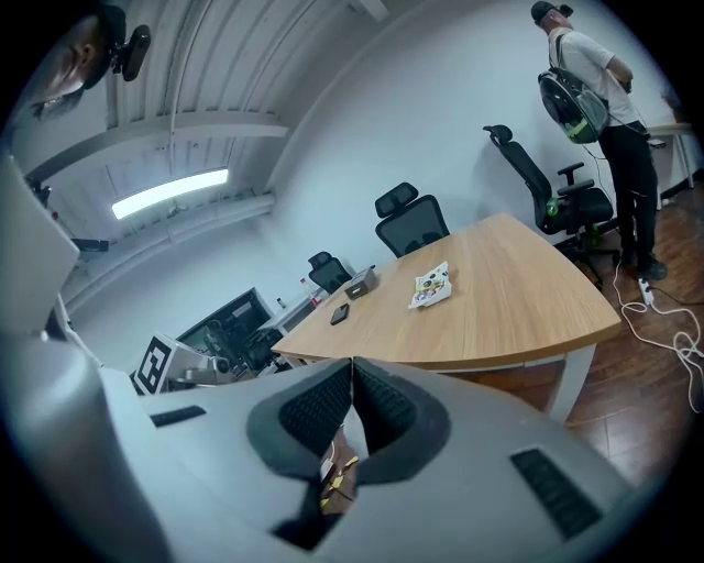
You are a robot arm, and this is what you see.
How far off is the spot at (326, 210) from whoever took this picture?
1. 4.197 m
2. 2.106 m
2. 2.106 m
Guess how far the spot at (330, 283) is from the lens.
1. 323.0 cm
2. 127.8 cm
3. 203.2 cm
3. 203.2 cm
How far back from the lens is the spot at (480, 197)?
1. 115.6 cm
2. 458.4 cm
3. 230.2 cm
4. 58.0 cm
1. 115.6 cm
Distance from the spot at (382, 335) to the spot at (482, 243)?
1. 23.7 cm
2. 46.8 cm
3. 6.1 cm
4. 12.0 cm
2. 46.8 cm
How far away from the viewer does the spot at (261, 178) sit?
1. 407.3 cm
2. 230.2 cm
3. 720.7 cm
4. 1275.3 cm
2. 230.2 cm
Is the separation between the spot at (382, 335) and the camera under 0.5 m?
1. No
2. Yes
2. Yes
